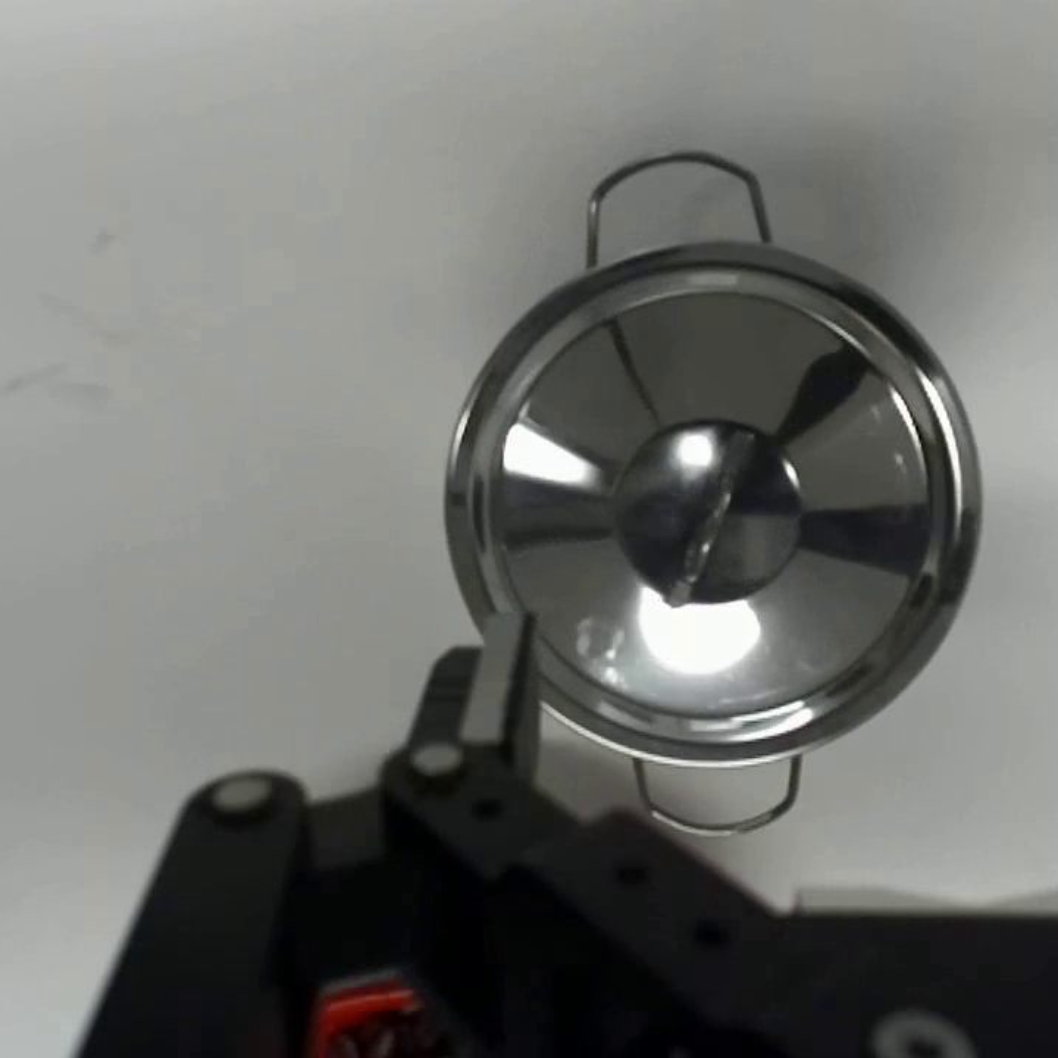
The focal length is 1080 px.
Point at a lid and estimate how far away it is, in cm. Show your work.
Position in the image: (566, 588)
Opposite edges: (517, 321), (910, 681)
Size in the image = √((910 − 517)² + (681 − 321)²) = 533 px
True size ≈ 10.1 cm
Depth = focal length × true size ÷ size in the image = 1080 × 10.1 ÷ 533 = 20.5 cm
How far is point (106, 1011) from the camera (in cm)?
8.1
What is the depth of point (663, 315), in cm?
19.6
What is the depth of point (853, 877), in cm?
29.3
